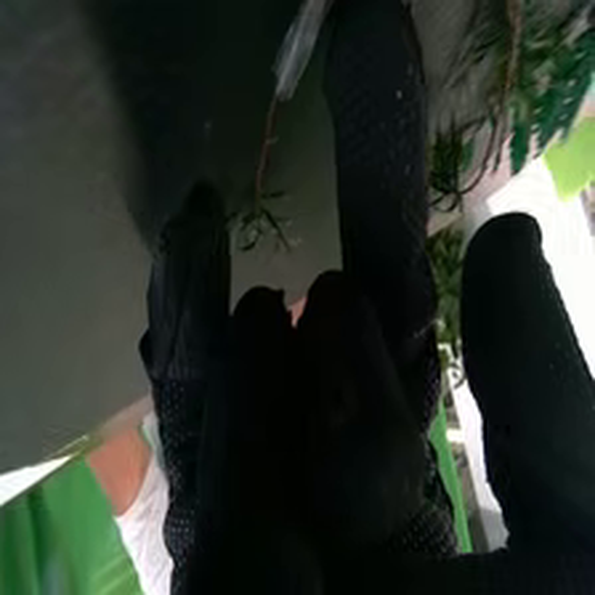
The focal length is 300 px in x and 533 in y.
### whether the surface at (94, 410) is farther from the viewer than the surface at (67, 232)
yes

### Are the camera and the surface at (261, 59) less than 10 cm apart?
yes

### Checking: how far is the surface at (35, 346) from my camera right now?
approximately 12.8 cm

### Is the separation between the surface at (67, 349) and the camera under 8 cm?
no

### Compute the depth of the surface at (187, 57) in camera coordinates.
approximately 7.4 cm

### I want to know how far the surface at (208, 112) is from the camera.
approximately 8.9 cm

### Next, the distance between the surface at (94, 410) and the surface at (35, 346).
approximately 11.1 cm

